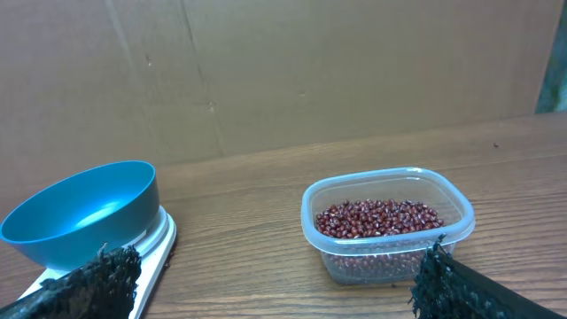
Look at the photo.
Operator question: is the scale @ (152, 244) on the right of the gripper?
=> no
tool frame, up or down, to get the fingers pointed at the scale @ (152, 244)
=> down
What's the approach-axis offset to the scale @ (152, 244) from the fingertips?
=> about 0.203 m
